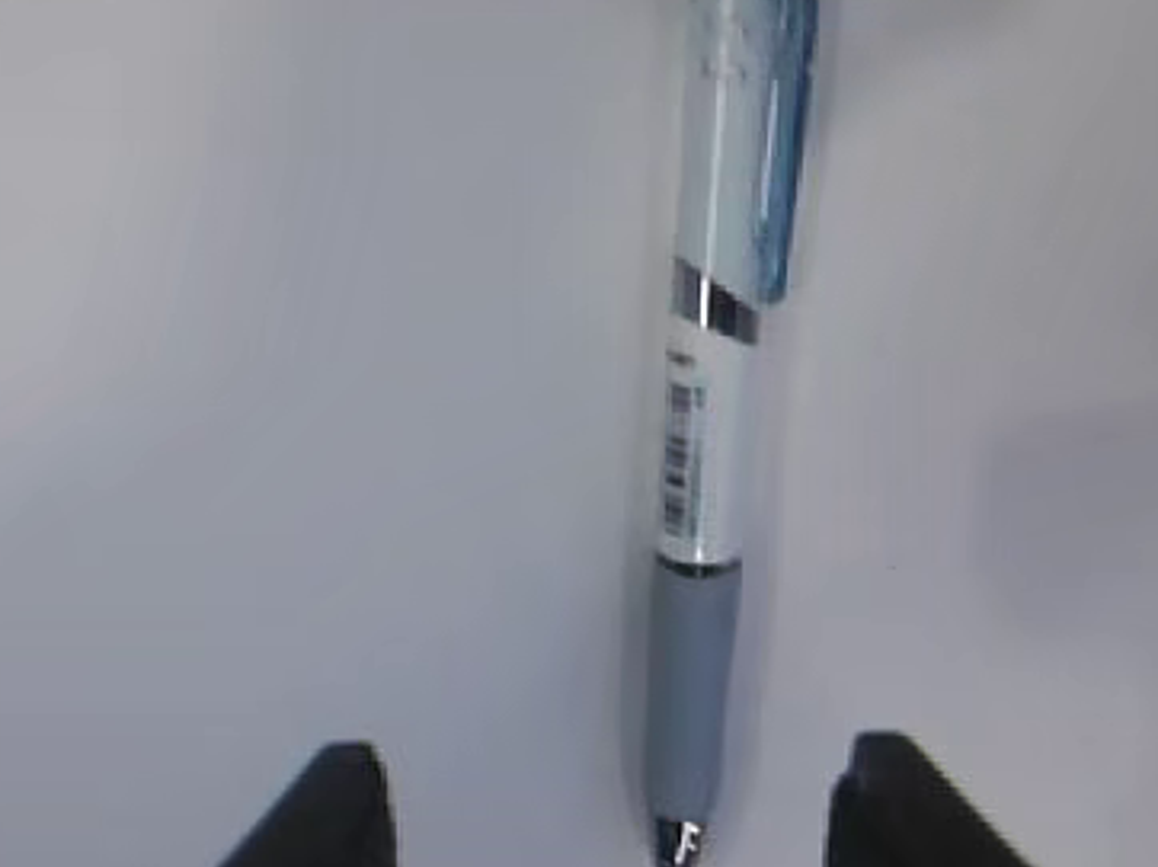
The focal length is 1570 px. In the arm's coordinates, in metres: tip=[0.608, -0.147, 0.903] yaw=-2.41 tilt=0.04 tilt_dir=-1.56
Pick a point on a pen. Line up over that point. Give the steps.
Pen: at (753, 17)
Where the gripper would land: (572, 366)
Error right in the picture ≈ 0.022 m
Error up in the picture ≈ 0.046 m
Picture right, in the arm's axes = (cos(yaw), sin(yaw)) = (cos(-2.41), sin(-2.41)) = (-0.744, -0.668)
Picture up, in the arm's axes = (-sin(yaw), cos(yaw)) = (0.668, -0.744)
Move = error right × picture right + error up × picture up = 0.022 × (-0.744, -0.668) + 0.046 × (0.668, -0.744) = (0.014, -0.049) m
Goal = tip + move = (0.608, -0.147) + (0.014, -0.049) = (0.622, -0.196) m
Distance to move = √(0.014² + (-0.049)²) = 0.051 m
Lined up to begin with (within 0.02 m)? 0.051 ≥ 0.02, so no
